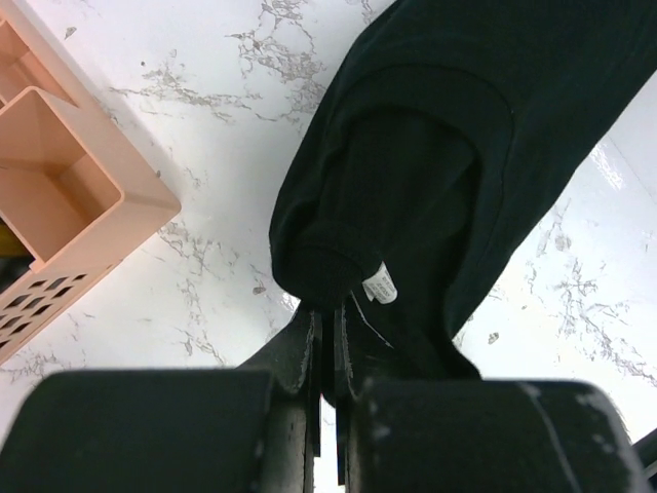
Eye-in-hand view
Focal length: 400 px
<question>The spot at x=20, y=299 — depth?</question>
<answer>9.8 inches, roughly.</answer>
<question>Quick one: how much further out is the spot at x=567, y=100 than the spot at x=360, y=124?</question>
<answer>It's 3.8 inches deeper.</answer>
<question>Give the depth of the spot at x=540, y=237 relative to the camera.</question>
<answer>I'd say 12.5 inches.</answer>
